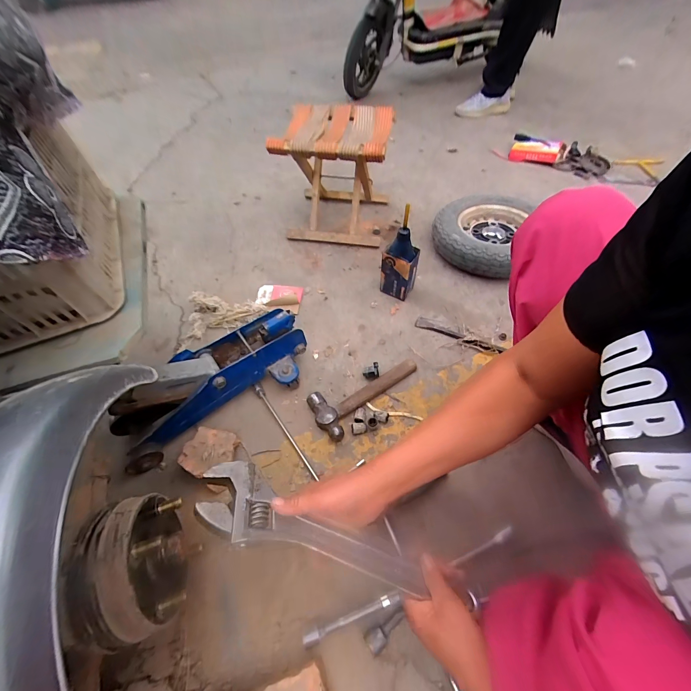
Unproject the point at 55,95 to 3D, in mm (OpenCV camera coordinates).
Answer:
(-347, -299, 377)

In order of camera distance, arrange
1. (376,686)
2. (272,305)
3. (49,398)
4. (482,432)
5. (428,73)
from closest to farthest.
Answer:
(49,398), (482,432), (376,686), (272,305), (428,73)

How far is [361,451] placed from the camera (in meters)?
0.607

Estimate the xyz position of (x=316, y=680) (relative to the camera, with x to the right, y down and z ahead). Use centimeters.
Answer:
(-3.7, 42.6, 40.0)

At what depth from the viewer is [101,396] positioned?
0.951 ft

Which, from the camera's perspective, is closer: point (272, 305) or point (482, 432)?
point (482, 432)

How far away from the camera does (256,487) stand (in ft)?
1.270

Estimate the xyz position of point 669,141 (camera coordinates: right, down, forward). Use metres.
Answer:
(1.311, -0.823, 1.271)

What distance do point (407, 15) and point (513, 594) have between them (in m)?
2.609

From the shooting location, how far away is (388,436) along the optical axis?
0.617 meters

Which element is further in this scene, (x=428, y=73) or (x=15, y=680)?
(x=428, y=73)

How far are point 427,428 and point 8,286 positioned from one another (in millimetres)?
505

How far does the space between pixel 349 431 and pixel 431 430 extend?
0.282 metres

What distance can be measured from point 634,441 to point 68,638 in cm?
49.8

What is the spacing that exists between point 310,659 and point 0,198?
62.7cm

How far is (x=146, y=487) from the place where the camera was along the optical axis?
58.2 cm

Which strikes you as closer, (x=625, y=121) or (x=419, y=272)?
(x=419, y=272)

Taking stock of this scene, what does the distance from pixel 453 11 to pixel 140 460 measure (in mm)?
2755

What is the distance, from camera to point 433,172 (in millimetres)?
1220

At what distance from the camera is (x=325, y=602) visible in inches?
18.42

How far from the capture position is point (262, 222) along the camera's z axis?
1102 millimetres

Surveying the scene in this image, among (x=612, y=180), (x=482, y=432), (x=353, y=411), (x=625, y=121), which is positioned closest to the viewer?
(x=482, y=432)

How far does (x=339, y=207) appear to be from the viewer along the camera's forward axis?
1.077 m
